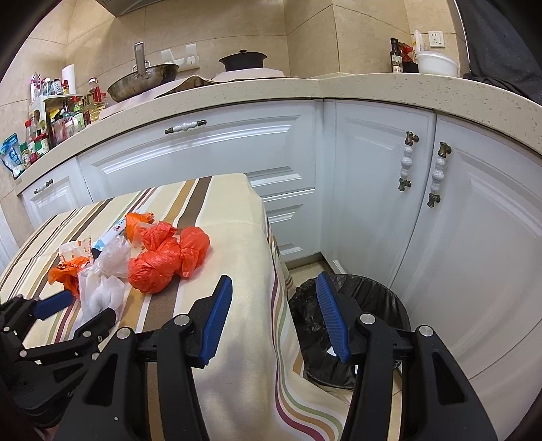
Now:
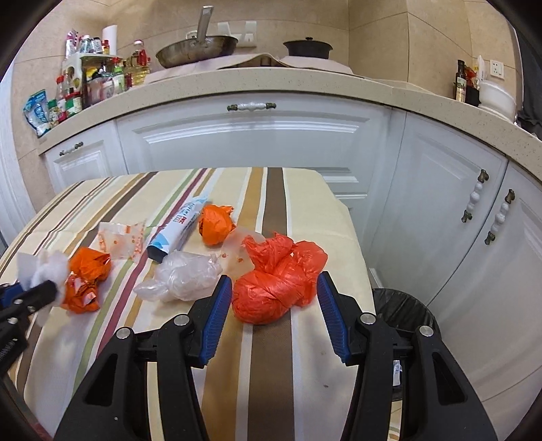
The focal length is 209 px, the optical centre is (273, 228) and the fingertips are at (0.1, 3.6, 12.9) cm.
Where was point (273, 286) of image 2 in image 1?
[151, 258]
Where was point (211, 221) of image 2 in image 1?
[131, 224]
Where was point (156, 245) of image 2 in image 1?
[96, 247]
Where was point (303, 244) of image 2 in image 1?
[188, 229]
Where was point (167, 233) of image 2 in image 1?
[105, 239]
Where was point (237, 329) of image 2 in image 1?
[140, 299]
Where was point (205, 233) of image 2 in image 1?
[128, 235]
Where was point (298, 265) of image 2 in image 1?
[175, 243]
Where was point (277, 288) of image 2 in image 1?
[153, 259]
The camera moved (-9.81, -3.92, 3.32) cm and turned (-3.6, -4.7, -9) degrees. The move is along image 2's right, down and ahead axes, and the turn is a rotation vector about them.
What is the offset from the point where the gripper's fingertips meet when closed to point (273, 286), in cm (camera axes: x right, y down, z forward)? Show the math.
In image 1: (151, 258)
Lens distortion: too large to triangulate
Estimated depth ≈ 13.8 cm
Right of the camera ≈ 0.0 cm
Down from the camera ≈ 4.0 cm
Offset = (right, down, depth) − fingertips = (0.0, 4.0, 13.8) − (0.1, 3.6, 12.9) = (-0.1, 0.4, 0.9) cm
Between the fingers? maybe
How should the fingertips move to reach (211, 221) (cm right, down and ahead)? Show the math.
In image 1: (131, 224)
Lens distortion: too large to triangulate
Estimated depth ≈ 20.1 cm
Right of the camera ≈ -6.2 cm
Down from the camera ≈ -0.6 cm
Offset = (right, down, depth) − fingertips = (-6.2, -0.6, 20.1) − (0.1, 3.6, 12.9) = (-6.3, -4.2, 7.2) cm
Between the fingers? no
